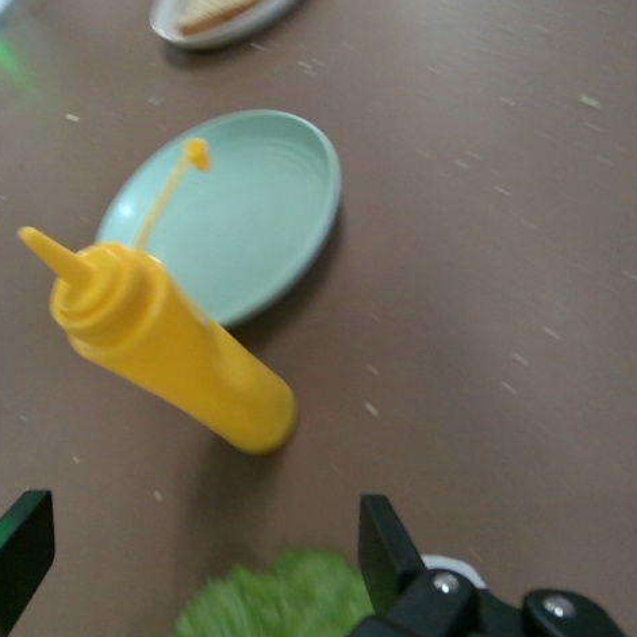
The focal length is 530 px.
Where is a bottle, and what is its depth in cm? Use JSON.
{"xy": [116, 302], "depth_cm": 18.5}
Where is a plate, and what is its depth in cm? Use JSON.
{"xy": [244, 227], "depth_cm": 38.1}
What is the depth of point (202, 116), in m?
0.489
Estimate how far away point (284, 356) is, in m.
0.319
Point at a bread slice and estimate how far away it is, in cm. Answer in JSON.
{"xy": [202, 8], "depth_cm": 55.1}
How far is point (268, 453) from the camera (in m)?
0.293
